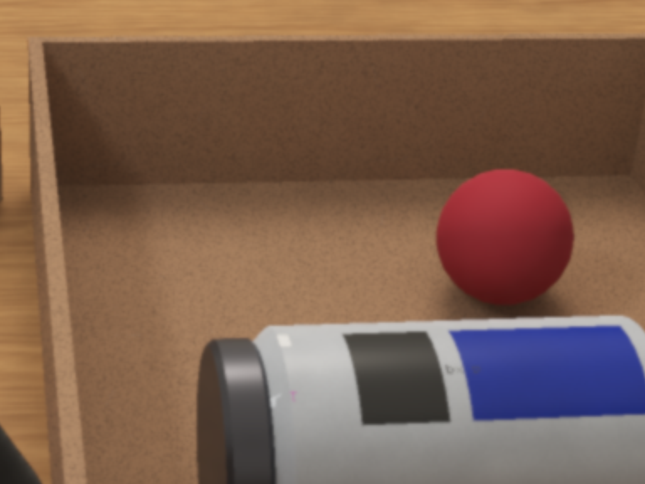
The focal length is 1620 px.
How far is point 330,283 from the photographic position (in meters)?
0.70

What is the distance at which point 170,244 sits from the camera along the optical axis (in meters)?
0.71

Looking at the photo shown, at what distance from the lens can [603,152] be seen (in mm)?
803

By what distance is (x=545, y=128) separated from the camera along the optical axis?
0.79m

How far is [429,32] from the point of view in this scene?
96.9cm

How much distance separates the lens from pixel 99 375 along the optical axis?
0.62 meters
